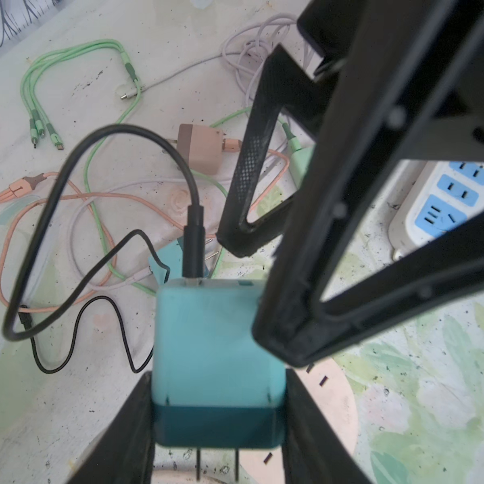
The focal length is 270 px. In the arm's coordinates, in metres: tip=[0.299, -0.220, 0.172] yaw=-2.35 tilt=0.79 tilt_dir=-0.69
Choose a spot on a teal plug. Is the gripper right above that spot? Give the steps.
Teal plug: at (217, 360)
Going straight down, the gripper lands at: (216, 390)
Gap right in the picture ≈ 0.002 m
Gap up in the picture ≈ 0.011 m
Picture right, in the arm's axes = (cos(yaw), sin(yaw)) = (cos(-2.35), sin(-2.35)) = (-0.703, -0.711)
Picture up, in the arm's axes = (-sin(yaw), cos(yaw)) = (0.711, -0.703)
Move = gap right × picture right + gap up × picture up = 0.002 × (-0.703, -0.711) + 0.011 × (0.711, -0.703) = (0.006, -0.009) m
New position = tip + move = (0.299, -0.220) + (0.006, -0.009) = (0.305, -0.229) m
Length of the move = √(0.006² + (-0.009)²) = 0.011 m
Lined up (within 0.02 m)? 0.011 < 0.02, so yes
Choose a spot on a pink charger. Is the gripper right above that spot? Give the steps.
Pink charger: at (201, 146)
Going straight down, the gripper lands at: (216, 390)
Gap right in the picture ≈ -0.025 m
Gap up in the picture ≈ 0.182 m
Picture right, in the arm's axes = (cos(yaw), sin(yaw)) = (cos(-2.35), sin(-2.35)) = (-0.703, -0.711)
Picture up, in the arm's axes = (-sin(yaw), cos(yaw)) = (0.711, -0.703)
Move = gap right × picture right + gap up × picture up = -0.025 × (-0.703, -0.711) + 0.182 × (0.711, -0.703) = (0.147, -0.110) m
New position = tip + move = (0.299, -0.220) + (0.147, -0.110) = (0.446, -0.330) m
Length of the move = √(0.147² + (-0.110)²) = 0.184 m
Lined up (within 0.02 m)? 0.184 ≥ 0.02, so no
